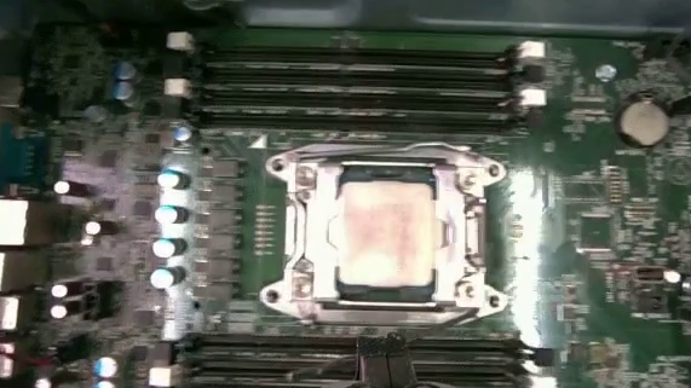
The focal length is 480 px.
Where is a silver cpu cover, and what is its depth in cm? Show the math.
Position in the image: (389, 235)
Opposite edges: (285, 235), (481, 233)
Apparent span = sqrt((481 - 285)^2 + (235 - 233)^2) = 196 px
Physical span: about 8.3 cm
Distance from the camera = focal length * physical span / apparent span = 480 * 8.3 / 196 = 20.3 cm
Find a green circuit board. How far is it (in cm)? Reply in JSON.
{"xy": [588, 208], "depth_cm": 21.0}
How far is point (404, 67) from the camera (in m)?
0.215
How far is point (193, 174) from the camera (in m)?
0.208
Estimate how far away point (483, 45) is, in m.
0.215
